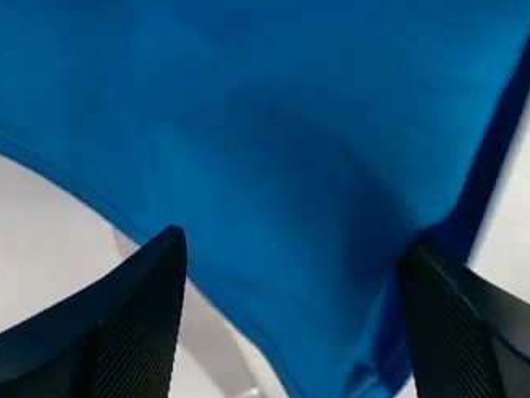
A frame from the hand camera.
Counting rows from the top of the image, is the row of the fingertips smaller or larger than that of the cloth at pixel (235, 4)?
The row number is larger for the fingertips.

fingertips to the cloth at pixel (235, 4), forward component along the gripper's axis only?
About 85 mm along the axis.

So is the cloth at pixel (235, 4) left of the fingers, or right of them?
Left.

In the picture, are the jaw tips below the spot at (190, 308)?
No.

